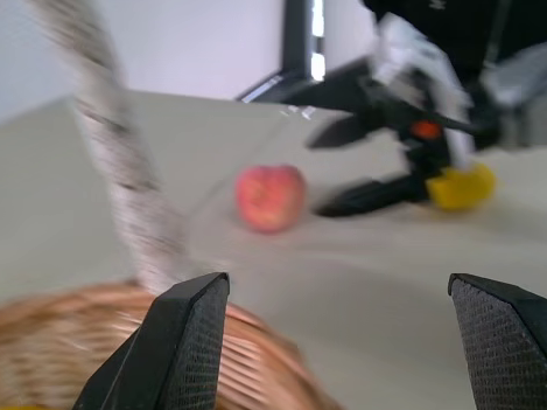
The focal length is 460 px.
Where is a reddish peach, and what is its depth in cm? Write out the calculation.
Location: (270, 193)
Endpoints: (237, 199), (304, 199)
Apparent size = 304 - 237 = 67 px
Real size ≈ 6.1 cm
Depth = focal length × real size / apparent size = 460 × 6.1 / 67 = 41.9 cm
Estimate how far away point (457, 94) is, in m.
0.298
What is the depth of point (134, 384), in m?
0.064
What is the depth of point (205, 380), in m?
0.083
